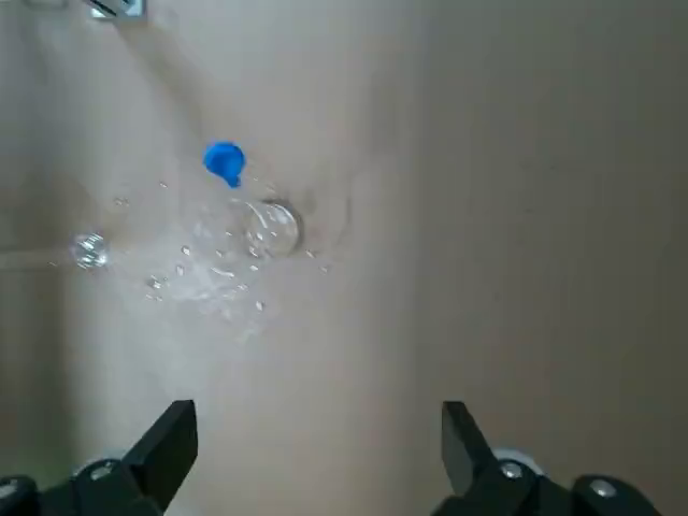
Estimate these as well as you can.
Operator: Could you estimate how far the point at (x=490, y=33) is from the camera?
Robot: 52.0 cm
Operator: Need depth of the point at (x=575, y=131) from the camera.
Robot: 51.3 cm
Operator: Next: the point at (x=670, y=256) or the point at (x=65, y=274), which is closer to the camera?
Robot: the point at (x=670, y=256)
Operator: Calculate the distance from the point at (x=65, y=274) to the point at (x=505, y=133).
Robot: 70.3 cm
Operator: Report the depth value at the point at (x=310, y=186).
Robot: 58.3 cm
Operator: Camera-to-point at (x=608, y=398) range?
Robot: 53.7 cm
Operator: Give me the range from the camera to the point at (x=505, y=133).
Robot: 52.9 cm
